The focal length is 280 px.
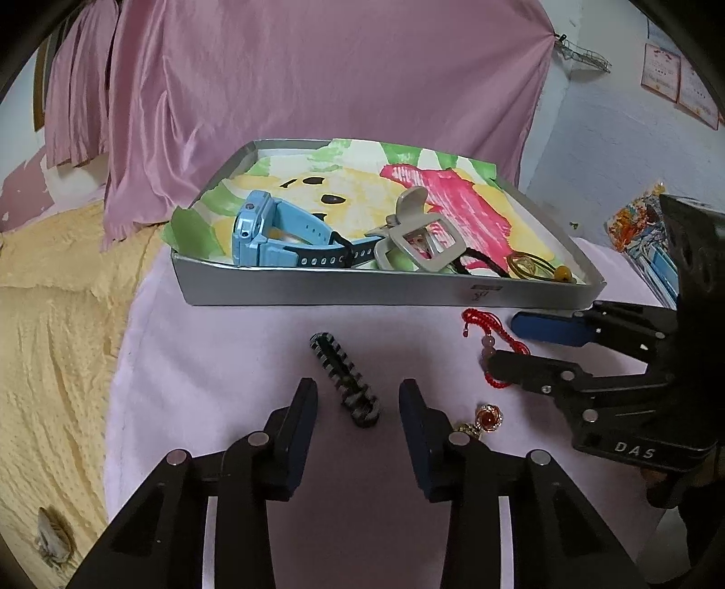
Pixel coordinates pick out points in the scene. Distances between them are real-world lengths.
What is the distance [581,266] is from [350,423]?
27.6cm

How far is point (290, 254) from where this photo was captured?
0.490 feet

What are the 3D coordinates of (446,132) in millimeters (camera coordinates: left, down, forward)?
(-324, -676, 827)

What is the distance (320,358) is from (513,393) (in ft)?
0.372

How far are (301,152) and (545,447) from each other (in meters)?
0.374

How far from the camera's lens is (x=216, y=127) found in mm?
601

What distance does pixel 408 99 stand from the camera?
72.8 cm

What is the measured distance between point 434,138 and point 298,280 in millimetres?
997

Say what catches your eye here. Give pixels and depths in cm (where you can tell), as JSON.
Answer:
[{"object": "blue watch", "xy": [272, 236]}, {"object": "shallow grey tray", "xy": [363, 288], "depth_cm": 14.9}, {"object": "dark braided bracelet", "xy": [345, 378]}]

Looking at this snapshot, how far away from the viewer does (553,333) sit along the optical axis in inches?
5.83

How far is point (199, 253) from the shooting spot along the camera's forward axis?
0.146 meters

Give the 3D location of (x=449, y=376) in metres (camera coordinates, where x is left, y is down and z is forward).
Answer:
(-0.049, 0.033, 0.144)

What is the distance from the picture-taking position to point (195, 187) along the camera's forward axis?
55.0 centimetres

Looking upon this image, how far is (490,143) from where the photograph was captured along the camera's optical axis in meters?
0.874

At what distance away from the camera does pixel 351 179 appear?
285 millimetres

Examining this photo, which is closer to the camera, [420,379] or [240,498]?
[240,498]

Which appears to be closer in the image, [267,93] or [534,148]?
[267,93]

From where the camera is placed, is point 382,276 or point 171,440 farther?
point 382,276
